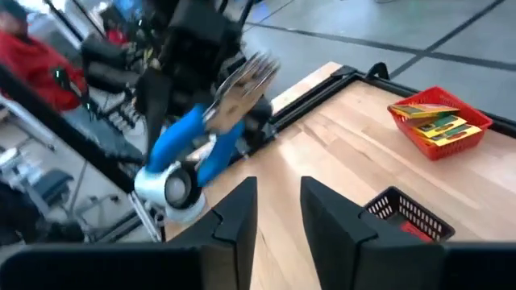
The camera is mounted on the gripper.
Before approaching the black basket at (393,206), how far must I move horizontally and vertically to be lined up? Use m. 0.225m to the right and 0.207m down
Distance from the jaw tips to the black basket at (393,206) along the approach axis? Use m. ~0.290m
